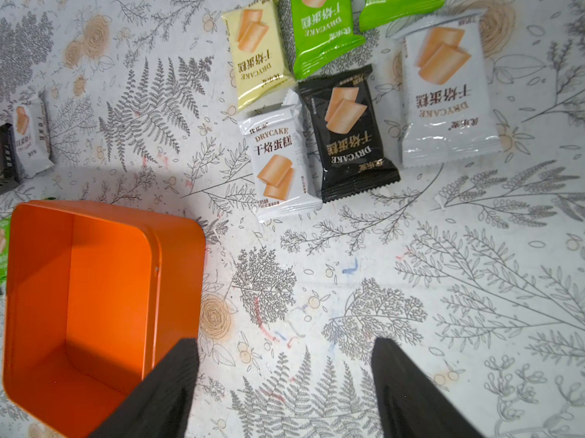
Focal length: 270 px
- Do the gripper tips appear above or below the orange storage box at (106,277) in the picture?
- The gripper tips appear below the orange storage box at (106,277) in the picture.
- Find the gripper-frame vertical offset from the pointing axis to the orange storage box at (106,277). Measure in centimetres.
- For the arm to point straight at the orange storage box at (106,277), its up/down shift in the gripper frame is 10.9 cm down.
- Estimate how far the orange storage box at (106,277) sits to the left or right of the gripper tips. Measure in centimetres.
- Roughly 19.5 cm to the left for the orange storage box at (106,277).
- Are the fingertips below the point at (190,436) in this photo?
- No.
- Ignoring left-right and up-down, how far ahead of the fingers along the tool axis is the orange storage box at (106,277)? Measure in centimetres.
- 15.9 cm more.
